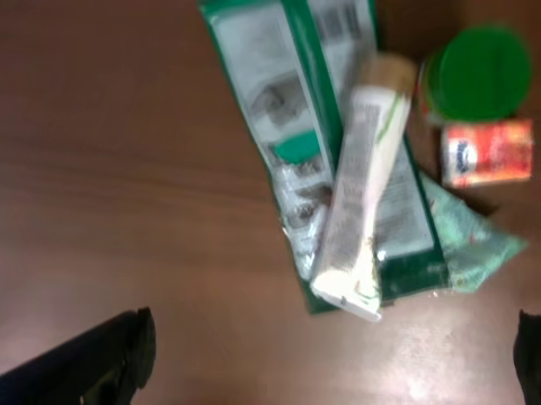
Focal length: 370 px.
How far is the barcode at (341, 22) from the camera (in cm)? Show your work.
Real size ≈ 3.5 cm
Edge pixels: (317, 27), (358, 20)
Size in pixels = sqrt((358 - 317)^2 + (27 - 20)^2) = 42 px
Depth = focal length * real size / size in pixels = 370 * 3.5 / 42 = 30.8 cm
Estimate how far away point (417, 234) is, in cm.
32.3
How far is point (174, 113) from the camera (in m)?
0.33
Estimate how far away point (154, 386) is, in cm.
37.6
